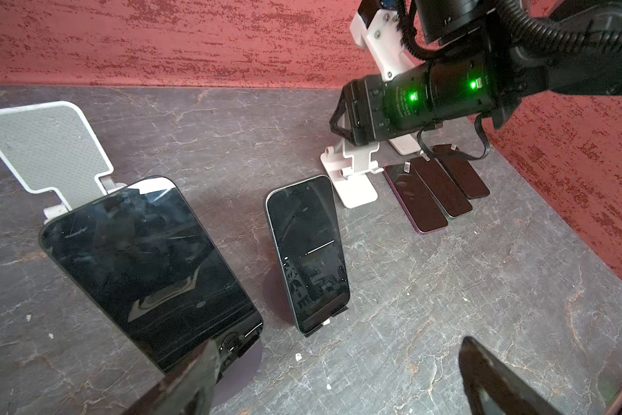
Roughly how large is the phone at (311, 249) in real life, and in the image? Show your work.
Physical size: about 14.5 cm
Opposite edges: (293, 183), (330, 317)
Size in the image = sqrt((330 - 293)^2 + (317 - 183)^2) = 139 px
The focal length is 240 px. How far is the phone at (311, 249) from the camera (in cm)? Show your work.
Distance from the camera = focal length * physical size / size in the image = 240 * 14.5 / 139 = 25.0 cm
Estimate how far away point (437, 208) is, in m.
0.45
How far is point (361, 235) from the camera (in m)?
0.38
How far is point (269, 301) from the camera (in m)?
0.29
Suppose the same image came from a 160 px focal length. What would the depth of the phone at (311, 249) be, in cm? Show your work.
Distance from the camera = focal length * physical size / size in the image = 160 * 14.5 / 139 = 16.7 cm
